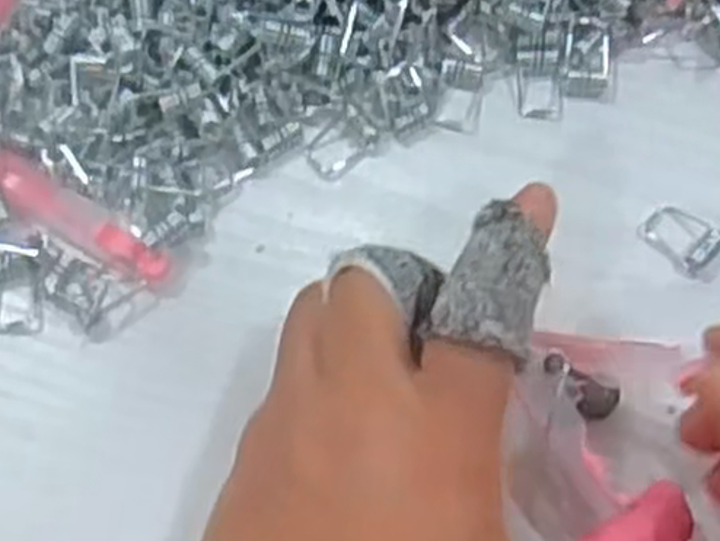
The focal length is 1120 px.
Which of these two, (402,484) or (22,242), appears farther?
(22,242)

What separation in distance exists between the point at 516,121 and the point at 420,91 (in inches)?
1.27

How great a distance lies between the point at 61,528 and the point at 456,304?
0.128 metres

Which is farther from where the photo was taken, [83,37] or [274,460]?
[83,37]

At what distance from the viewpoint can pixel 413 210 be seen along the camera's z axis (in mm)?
342

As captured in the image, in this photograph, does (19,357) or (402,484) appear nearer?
(402,484)

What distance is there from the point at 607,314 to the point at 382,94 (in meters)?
0.097

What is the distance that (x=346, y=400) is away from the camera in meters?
0.266

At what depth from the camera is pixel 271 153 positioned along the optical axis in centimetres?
34.7

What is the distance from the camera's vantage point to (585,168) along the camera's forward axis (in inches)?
13.61

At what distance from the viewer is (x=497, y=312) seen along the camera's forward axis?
260 millimetres

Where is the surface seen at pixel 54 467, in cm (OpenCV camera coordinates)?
(-8.3, 5.3, 31.8)

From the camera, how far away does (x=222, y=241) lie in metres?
0.339

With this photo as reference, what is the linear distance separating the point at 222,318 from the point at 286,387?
0.054 meters

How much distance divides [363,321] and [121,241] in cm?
9.4

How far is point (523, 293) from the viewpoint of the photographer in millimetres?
265

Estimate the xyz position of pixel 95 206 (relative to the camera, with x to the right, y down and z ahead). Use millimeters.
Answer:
(-78, -19, 337)

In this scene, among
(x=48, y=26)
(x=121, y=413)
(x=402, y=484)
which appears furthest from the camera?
(x=48, y=26)

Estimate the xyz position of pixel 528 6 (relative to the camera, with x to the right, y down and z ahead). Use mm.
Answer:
(54, -85, 351)

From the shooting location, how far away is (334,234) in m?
0.342

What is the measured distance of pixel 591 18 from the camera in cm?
35.2

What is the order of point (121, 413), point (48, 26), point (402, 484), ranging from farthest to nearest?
point (48, 26), point (121, 413), point (402, 484)

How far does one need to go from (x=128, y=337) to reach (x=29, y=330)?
0.029 meters
